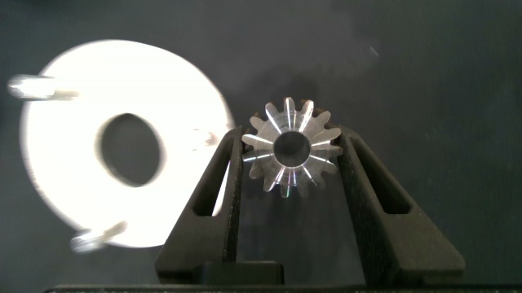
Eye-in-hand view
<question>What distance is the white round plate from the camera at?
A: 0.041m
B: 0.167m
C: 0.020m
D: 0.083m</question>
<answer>B</answer>
